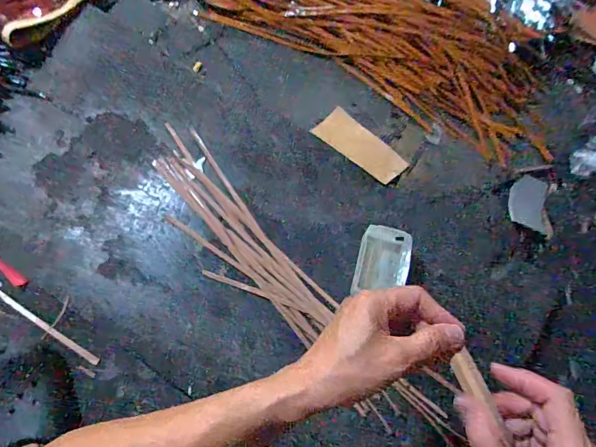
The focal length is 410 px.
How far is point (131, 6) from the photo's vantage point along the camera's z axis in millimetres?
737

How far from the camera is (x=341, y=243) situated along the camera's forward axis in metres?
0.606

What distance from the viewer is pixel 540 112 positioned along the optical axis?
72.4cm

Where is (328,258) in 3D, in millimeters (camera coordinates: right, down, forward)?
(43, 52, 602)

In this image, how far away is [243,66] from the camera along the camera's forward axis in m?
0.747

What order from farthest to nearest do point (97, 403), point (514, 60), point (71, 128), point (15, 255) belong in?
point (514, 60) > point (71, 128) > point (15, 255) > point (97, 403)

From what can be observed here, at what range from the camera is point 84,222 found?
1.960 feet

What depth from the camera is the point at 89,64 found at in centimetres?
68.0

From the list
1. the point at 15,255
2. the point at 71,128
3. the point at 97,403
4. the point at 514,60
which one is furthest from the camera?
the point at 514,60

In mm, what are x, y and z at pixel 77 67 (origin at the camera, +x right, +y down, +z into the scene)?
(-375, -264, 674)

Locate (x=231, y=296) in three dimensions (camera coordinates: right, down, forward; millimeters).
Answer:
(-98, 107, 588)

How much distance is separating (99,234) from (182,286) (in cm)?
15.1

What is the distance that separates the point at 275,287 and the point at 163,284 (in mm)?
168

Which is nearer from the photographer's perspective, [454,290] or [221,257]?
[454,290]

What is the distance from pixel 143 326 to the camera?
57.6cm

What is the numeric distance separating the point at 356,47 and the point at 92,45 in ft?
1.536

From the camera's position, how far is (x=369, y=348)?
12.36 inches

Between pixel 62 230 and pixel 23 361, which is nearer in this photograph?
pixel 23 361

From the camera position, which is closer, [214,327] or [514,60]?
[214,327]

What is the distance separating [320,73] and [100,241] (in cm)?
48.4

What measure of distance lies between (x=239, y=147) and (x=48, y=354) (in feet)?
1.362

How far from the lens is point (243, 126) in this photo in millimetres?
685

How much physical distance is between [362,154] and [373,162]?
0.023 m
